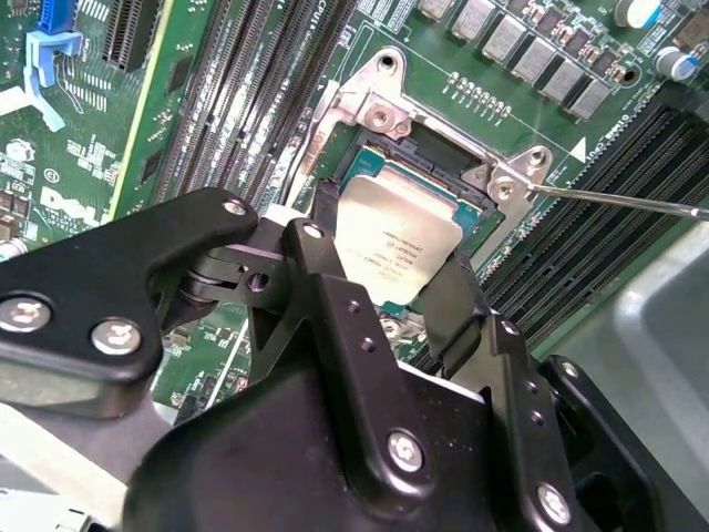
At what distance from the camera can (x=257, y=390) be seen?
70mm

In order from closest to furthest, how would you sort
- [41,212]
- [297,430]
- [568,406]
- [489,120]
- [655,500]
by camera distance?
1. [297,430]
2. [655,500]
3. [568,406]
4. [489,120]
5. [41,212]

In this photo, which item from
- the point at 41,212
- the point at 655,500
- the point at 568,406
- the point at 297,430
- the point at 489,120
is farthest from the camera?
the point at 41,212

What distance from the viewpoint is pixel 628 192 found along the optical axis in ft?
0.47

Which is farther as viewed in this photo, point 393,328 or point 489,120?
point 393,328

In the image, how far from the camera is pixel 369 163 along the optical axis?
0.453 feet

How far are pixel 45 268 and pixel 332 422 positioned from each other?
50 mm

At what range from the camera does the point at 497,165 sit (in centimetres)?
13.7

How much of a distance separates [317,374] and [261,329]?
0.129 feet

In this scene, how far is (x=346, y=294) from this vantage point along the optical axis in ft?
0.29

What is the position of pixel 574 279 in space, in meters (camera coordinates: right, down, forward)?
(0.083, 0.006, 0.163)

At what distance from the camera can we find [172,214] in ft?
0.30

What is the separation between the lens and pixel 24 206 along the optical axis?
0.16 m

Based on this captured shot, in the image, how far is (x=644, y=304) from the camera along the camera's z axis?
16.1 cm

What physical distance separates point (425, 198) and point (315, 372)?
8.1cm

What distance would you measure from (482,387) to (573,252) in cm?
8.0

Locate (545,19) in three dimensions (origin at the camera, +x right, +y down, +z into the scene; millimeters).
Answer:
(52, -65, 117)

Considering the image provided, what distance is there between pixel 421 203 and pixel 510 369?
0.06 m

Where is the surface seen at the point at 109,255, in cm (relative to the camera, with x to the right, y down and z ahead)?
(-4.2, -0.1, 7.4)

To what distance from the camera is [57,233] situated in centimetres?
16.4

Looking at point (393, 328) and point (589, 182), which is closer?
point (589, 182)

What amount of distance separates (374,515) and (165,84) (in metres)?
0.11
